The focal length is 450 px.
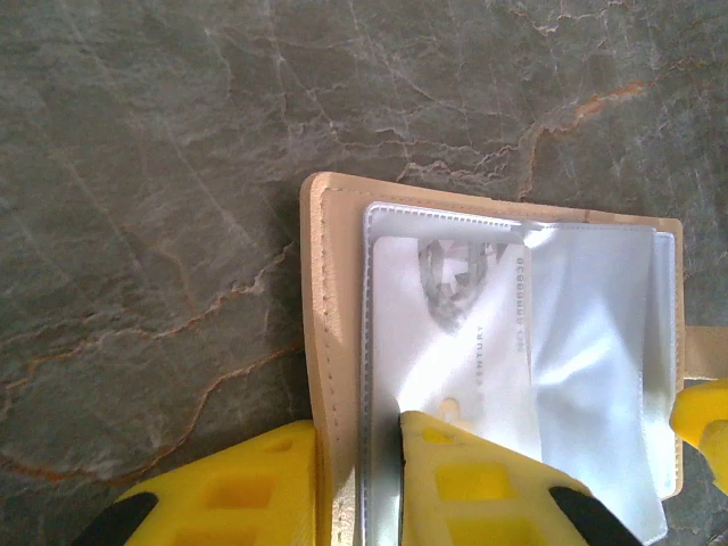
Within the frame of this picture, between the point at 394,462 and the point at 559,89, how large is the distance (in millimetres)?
126

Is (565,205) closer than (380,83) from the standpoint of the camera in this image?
No

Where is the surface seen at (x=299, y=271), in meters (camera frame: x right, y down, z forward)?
(-0.012, -0.001, 0.093)

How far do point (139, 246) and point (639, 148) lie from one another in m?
0.180

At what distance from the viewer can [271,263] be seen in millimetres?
90

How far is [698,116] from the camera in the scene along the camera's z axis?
0.201 metres

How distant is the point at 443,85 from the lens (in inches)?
4.60

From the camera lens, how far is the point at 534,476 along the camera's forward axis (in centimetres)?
6.5

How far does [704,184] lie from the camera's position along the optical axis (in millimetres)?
202

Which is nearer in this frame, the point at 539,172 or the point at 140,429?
the point at 140,429

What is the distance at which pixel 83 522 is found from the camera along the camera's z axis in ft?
0.235

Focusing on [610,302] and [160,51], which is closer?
[160,51]

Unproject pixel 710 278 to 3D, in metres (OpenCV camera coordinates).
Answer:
(0.160, 0.002, 0.202)

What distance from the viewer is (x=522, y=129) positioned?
134 mm

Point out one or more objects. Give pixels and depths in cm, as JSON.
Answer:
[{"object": "sleeved credit card", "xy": [455, 341], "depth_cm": 10.2}]

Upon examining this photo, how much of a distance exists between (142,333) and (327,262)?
0.116 feet

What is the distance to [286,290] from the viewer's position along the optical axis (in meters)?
0.092

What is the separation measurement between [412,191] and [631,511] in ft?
0.419
